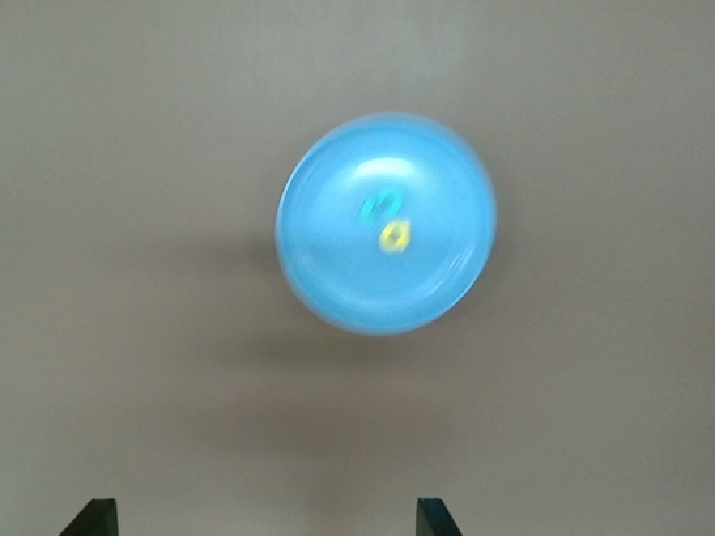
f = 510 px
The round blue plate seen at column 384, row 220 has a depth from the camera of 48.0cm.
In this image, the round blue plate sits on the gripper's right.
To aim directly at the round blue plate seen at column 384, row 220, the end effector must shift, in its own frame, up.
